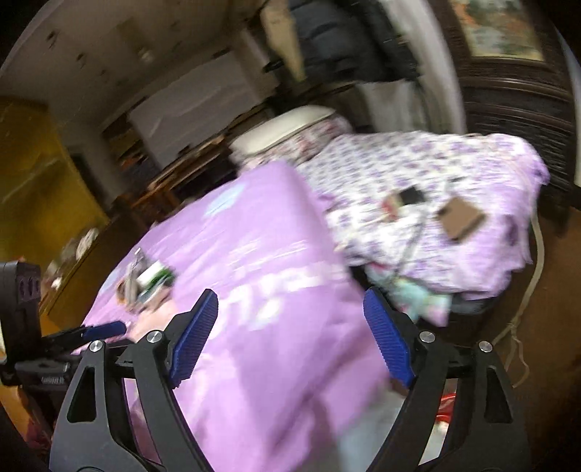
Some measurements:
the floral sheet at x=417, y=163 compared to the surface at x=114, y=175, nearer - the floral sheet at x=417, y=163
